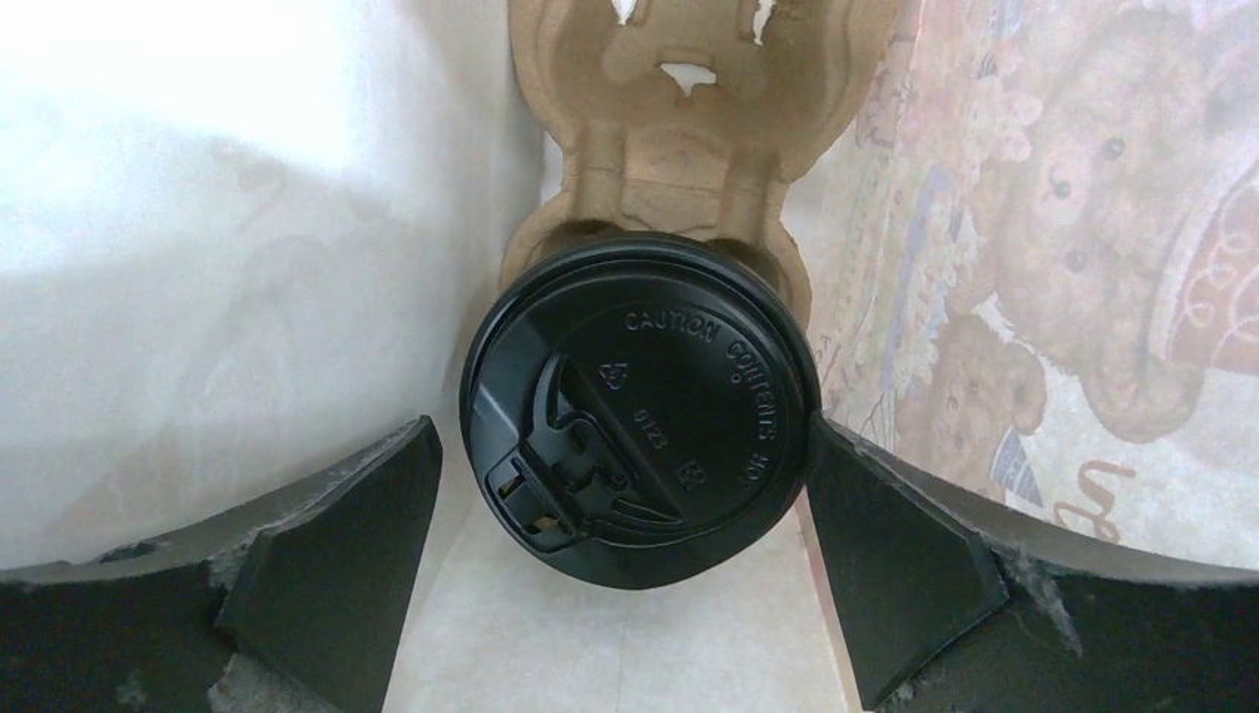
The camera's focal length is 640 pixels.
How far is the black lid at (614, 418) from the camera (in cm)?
15.1
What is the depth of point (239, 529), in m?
0.083
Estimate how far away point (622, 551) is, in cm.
15.8
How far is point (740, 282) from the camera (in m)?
0.140
